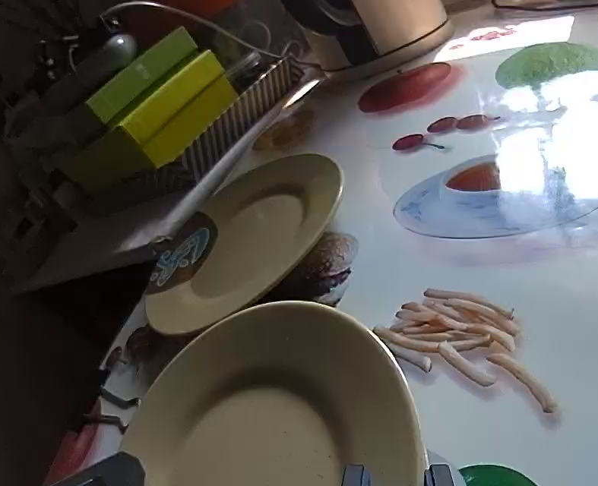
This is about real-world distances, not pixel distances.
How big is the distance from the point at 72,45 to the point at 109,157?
0.560 feet

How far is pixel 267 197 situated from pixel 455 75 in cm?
17.4

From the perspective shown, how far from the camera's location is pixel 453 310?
0.571ft

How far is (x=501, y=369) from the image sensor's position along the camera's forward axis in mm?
143

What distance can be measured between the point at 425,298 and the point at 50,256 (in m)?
0.799

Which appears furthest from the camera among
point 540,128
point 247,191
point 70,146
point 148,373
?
point 70,146

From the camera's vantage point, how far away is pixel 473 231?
7.89 inches

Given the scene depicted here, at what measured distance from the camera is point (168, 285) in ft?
0.993

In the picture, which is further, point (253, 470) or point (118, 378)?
point (118, 378)

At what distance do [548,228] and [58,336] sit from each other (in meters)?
1.054

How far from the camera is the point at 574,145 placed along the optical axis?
208 millimetres

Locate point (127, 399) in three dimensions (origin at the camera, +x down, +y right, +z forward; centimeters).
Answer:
(9.0, -11.0, 26.7)

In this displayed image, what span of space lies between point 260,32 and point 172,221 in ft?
1.102

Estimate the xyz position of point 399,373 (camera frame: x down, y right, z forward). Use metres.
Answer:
(0.038, 0.029, 0.130)

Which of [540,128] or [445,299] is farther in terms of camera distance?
[540,128]

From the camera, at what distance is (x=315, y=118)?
41.9cm

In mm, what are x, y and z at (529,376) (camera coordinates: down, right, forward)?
(42, 75, 135)

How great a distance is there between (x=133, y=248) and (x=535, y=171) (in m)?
0.386

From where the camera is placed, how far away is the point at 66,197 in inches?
28.64

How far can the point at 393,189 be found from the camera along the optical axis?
0.262 metres

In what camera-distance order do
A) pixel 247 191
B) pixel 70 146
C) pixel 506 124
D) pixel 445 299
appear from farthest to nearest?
pixel 70 146 > pixel 247 191 > pixel 506 124 > pixel 445 299

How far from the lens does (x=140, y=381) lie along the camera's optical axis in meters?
0.273

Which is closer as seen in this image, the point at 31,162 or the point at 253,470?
the point at 253,470
